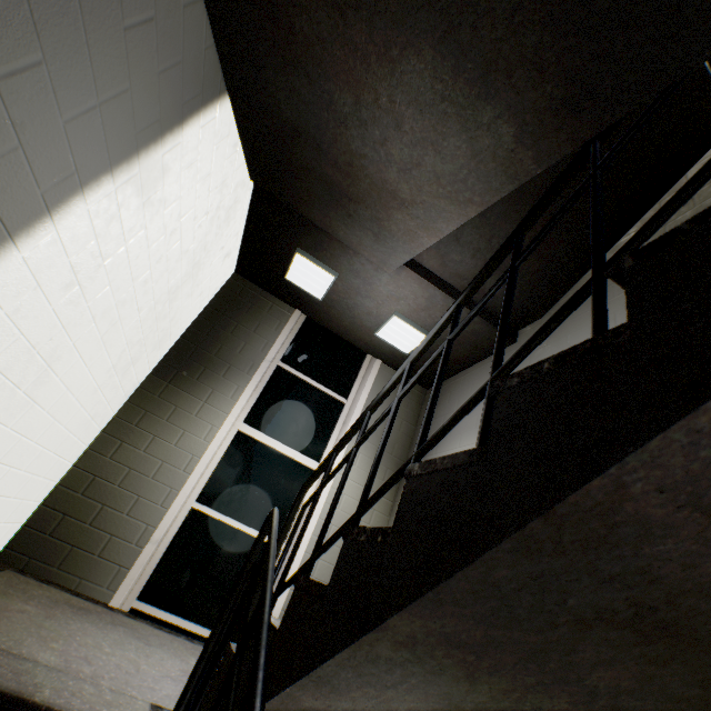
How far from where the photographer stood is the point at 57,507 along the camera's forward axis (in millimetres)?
2918

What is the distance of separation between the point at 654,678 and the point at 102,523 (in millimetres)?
3635

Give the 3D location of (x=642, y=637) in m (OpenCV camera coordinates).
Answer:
(0.56, 0.54, 0.69)

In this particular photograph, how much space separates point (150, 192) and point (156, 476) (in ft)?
8.30

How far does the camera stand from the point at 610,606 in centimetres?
65

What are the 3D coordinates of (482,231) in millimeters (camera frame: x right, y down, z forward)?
(1142, -1112, 3191)

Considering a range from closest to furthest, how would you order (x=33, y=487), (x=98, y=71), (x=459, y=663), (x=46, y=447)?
(x=459, y=663), (x=98, y=71), (x=46, y=447), (x=33, y=487)

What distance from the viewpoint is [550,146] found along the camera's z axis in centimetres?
123

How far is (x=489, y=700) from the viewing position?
0.88 meters

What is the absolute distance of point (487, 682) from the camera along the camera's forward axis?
84 centimetres

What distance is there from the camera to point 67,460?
114 inches

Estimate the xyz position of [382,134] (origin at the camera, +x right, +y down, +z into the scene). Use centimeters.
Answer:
(13, -102, 165)

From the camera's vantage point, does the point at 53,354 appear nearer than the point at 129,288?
Yes

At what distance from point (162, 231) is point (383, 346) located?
287cm

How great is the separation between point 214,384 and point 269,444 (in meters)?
0.89

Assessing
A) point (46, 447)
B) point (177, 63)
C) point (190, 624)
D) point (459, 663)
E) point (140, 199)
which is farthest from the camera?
point (190, 624)

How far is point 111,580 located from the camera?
2881mm

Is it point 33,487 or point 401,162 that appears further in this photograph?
point 33,487

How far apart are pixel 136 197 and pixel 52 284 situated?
58 centimetres

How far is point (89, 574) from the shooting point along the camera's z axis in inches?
112

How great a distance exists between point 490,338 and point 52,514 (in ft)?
13.9

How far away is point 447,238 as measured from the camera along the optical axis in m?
3.25

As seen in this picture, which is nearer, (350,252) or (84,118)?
(84,118)
